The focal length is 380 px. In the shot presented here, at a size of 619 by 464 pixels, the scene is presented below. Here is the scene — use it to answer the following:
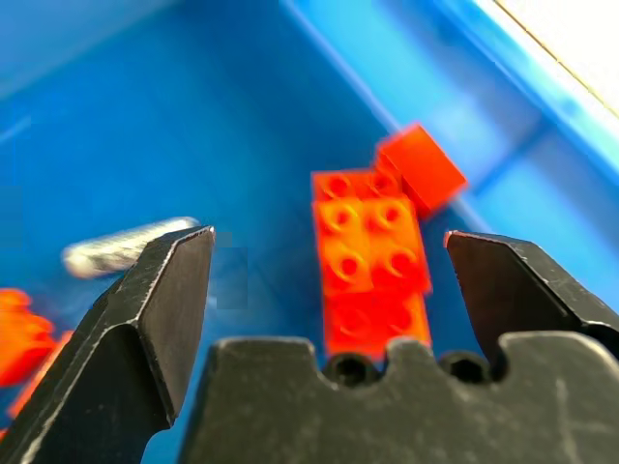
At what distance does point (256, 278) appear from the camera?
0.495 feet

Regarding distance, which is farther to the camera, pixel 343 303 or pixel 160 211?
pixel 160 211

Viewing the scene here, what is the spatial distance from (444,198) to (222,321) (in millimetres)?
94

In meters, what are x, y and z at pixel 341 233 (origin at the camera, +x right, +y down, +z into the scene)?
(0.012, 0.001, 0.119)

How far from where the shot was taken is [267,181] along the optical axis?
0.164 meters

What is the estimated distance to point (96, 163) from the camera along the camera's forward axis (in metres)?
0.173

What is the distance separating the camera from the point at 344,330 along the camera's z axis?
11.4cm

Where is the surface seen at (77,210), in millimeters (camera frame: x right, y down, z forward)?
(-99, -9, 166)

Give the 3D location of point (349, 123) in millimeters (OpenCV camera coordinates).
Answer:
(20, -48, 168)

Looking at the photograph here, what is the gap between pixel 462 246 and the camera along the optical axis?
9.5 centimetres

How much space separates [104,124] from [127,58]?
37 millimetres

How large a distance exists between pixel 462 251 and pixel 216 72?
146 mm

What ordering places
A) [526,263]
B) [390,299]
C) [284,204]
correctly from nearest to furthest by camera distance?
[526,263] → [390,299] → [284,204]

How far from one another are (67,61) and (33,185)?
2.63 inches

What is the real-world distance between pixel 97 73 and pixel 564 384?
21.8 centimetres

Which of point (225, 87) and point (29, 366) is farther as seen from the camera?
point (225, 87)

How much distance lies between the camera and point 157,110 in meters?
0.180

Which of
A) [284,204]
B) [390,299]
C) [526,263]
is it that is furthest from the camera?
[284,204]

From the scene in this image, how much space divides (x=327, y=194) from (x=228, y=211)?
4.9 cm

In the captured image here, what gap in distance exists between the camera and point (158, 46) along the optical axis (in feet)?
0.625

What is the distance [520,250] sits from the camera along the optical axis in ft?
0.245

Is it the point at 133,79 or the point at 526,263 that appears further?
the point at 133,79

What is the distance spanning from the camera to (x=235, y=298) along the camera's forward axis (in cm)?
14.9
